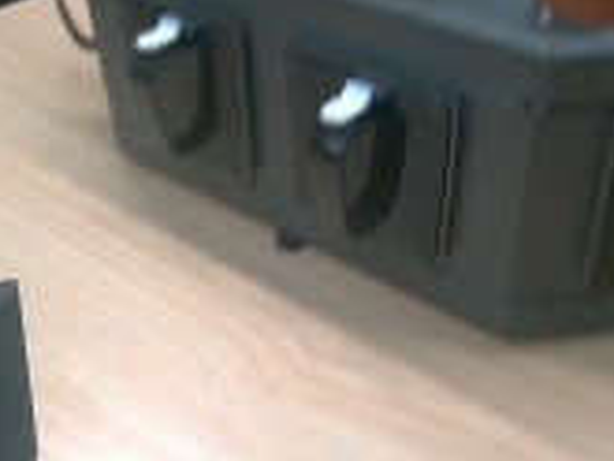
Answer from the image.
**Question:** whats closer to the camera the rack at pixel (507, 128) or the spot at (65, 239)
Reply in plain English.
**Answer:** The nearer one is the rack at pixel (507, 128).

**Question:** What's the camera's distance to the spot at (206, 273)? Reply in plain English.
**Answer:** About 15.9in from the camera.

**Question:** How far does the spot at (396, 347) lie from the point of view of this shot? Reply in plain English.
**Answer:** I'd estimate 13.9in.

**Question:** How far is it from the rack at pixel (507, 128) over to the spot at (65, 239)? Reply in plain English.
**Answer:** Just about 9.9in.

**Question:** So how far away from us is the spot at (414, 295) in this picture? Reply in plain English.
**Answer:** Roughly 14.7in.

